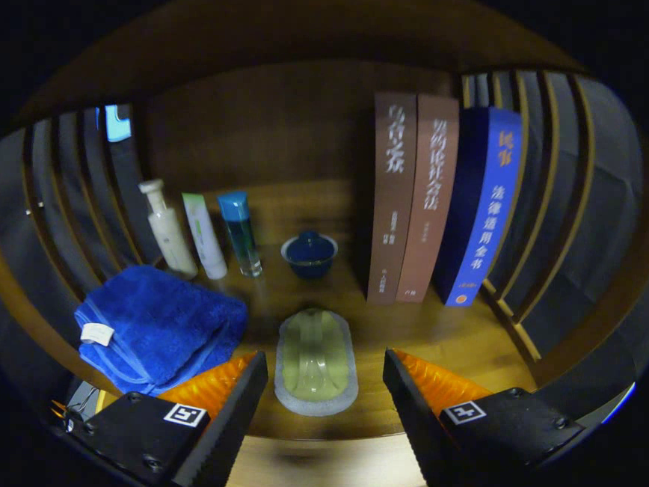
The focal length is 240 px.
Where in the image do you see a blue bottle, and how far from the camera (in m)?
(238, 232), 0.308 m

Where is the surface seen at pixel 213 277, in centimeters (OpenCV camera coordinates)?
(-17.2, 5.7, 34.9)

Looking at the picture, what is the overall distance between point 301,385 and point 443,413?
13.6cm

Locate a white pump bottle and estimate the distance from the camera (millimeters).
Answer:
[167, 228], 297 millimeters

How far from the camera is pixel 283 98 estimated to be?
11.55 inches

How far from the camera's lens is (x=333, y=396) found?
160 mm

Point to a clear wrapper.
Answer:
(315, 361)

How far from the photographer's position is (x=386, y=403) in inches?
6.74

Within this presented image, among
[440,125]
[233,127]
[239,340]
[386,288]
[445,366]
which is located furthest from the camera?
[233,127]

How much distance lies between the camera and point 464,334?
0.233 m

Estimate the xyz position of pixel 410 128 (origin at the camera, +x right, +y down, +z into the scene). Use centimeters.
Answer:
(7.2, -11.4, 17.8)

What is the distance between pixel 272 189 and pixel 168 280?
0.221 metres

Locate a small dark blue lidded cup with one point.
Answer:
(309, 254)

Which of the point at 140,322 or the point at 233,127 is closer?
the point at 140,322

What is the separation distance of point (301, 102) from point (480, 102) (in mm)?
264

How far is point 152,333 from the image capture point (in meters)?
0.175

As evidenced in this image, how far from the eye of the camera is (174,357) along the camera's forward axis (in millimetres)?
162

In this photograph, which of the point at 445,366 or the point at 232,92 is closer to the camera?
the point at 445,366

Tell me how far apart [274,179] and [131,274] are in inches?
10.32

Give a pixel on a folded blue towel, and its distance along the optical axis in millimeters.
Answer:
(160, 327), 183 millimeters

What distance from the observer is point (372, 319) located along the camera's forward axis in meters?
0.269

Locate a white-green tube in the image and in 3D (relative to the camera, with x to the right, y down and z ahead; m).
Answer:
[204,236], at (-0.165, -0.014, 0.310)

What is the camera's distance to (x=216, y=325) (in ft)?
0.688
